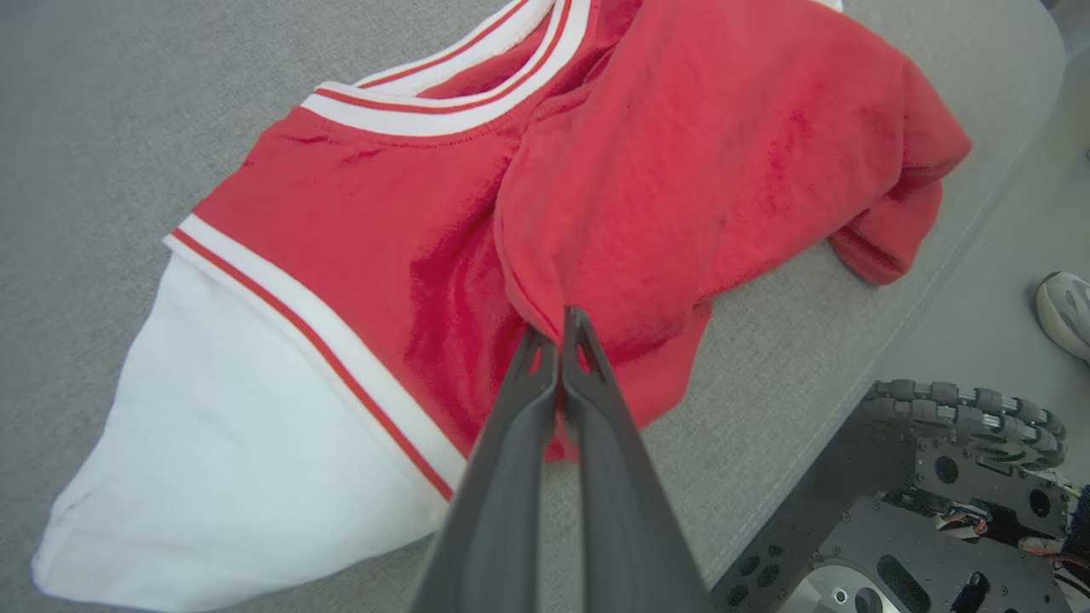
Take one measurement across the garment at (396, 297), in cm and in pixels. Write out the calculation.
True span: about 35.3 cm
Endpoints: (96, 448), (893, 49)
Apparent span = sqrt((893 - 96)^2 + (448 - 49)^2) = 891 px
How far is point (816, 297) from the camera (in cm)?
20.3
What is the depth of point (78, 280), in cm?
16.2
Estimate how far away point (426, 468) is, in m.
0.15
